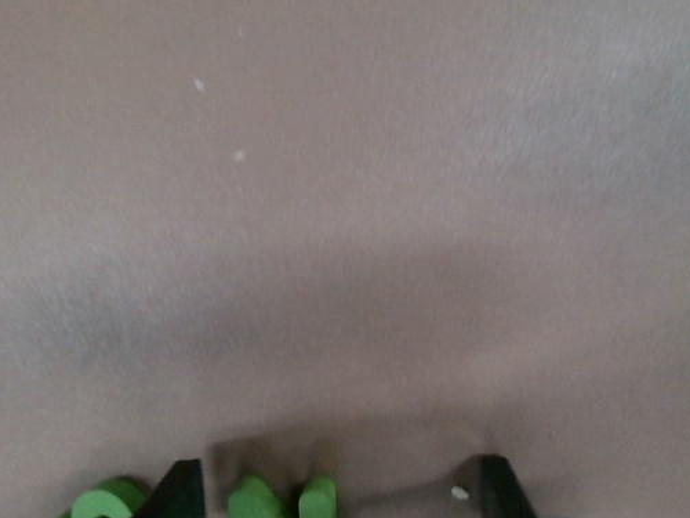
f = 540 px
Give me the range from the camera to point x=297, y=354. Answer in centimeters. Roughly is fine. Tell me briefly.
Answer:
Around 15 cm.
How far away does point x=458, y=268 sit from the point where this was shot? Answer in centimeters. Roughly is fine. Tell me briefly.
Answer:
Looks like 14 cm.
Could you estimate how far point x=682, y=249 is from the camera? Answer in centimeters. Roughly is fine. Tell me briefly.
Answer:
13 cm.
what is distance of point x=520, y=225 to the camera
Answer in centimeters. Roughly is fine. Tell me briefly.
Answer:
About 14 cm.
